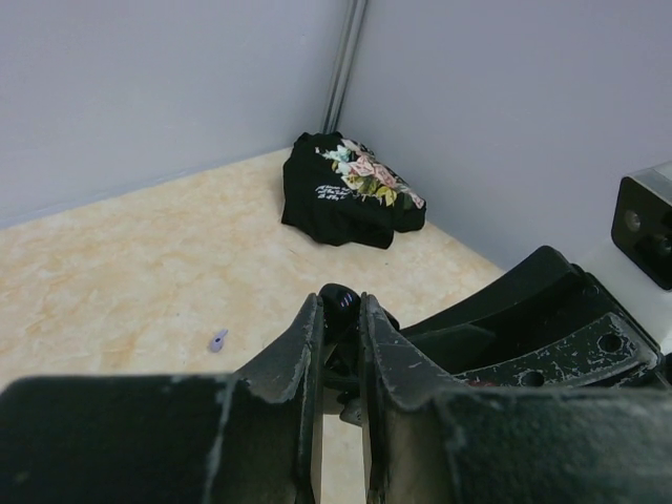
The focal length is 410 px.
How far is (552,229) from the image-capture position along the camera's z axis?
2.212ft

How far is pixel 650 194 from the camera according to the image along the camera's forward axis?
165mm

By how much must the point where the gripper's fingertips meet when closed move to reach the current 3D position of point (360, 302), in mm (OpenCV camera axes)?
(6, -1, -2)

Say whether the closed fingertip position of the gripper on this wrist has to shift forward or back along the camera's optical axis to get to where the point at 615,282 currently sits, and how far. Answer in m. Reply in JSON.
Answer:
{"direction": "forward", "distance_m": 0.039}

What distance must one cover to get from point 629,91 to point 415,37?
0.345m

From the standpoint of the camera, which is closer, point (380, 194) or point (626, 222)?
point (626, 222)

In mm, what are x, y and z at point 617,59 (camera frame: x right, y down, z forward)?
(368, -257, 539)

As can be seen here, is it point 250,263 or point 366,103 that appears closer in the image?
point 250,263

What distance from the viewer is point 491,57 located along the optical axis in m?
0.640

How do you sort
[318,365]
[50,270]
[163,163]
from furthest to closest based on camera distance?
1. [163,163]
2. [50,270]
3. [318,365]

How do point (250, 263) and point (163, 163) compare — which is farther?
point (163, 163)

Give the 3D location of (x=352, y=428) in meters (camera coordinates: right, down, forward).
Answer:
(0.011, 0.184, 0.426)

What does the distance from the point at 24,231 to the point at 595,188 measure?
79.4 centimetres

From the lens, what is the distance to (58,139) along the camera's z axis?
515mm

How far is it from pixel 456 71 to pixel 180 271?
0.542 meters

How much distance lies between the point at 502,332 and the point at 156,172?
613 millimetres

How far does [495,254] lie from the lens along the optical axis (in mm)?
725

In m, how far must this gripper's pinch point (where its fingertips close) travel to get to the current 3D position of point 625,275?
0.135

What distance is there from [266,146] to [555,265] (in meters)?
0.701

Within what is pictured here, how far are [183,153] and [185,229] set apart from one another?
0.520 feet

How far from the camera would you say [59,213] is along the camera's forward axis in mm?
552

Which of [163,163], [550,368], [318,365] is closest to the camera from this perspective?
[318,365]

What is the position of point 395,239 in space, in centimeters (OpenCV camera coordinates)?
(9.1, -2.2, 69.7)

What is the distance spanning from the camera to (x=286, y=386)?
7.1cm

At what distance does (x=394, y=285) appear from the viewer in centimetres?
60.9

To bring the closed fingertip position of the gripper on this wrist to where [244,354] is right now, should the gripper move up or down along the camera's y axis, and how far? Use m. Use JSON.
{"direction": "down", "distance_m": 0.095}

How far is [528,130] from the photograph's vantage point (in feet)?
2.110
